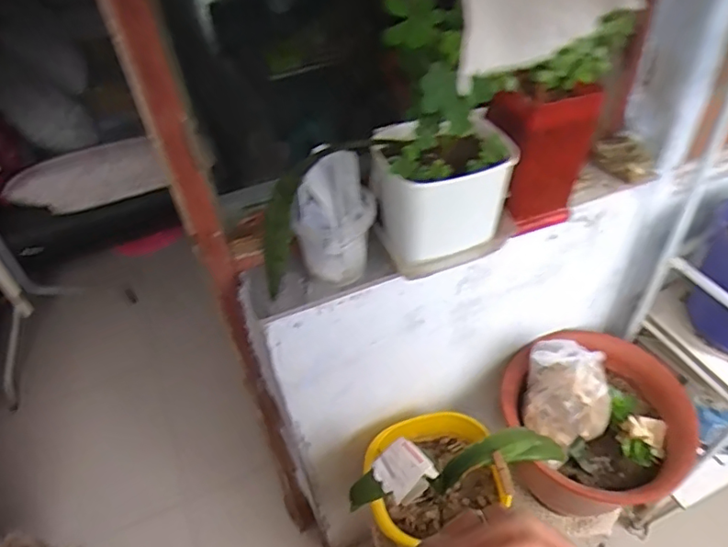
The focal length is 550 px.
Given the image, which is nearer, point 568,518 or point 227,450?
point 568,518

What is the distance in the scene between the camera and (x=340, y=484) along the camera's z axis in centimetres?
108.9

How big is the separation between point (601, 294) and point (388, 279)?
1.806 feet

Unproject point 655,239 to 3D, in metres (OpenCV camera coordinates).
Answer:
(0.549, -0.064, 1.035)

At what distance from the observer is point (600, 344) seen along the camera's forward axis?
108.3 centimetres

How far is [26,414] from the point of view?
1.60 m

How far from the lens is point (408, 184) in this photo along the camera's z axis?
62.0cm

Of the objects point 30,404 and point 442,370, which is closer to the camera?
point 442,370

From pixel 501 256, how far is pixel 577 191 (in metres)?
0.15

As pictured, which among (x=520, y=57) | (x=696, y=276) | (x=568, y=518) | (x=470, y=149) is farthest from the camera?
(x=568, y=518)

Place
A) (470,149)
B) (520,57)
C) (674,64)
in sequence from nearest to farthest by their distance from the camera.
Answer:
1. (520,57)
2. (470,149)
3. (674,64)

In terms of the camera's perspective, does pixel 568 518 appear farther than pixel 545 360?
Yes

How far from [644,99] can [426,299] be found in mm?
475

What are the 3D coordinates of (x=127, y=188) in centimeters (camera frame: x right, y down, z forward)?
(-69.7, -25.1, 161.8)

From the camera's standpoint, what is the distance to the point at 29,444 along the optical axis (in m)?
1.59

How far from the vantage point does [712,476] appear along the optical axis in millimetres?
1222

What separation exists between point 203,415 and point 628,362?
1257 mm

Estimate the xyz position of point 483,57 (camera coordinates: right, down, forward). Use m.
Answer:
(0.072, -0.130, 0.331)

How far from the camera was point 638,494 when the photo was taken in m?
0.89

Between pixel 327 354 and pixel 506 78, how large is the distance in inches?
18.02

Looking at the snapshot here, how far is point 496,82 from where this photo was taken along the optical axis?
0.67 metres

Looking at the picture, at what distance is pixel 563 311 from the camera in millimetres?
1073

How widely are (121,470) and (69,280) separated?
62.8cm
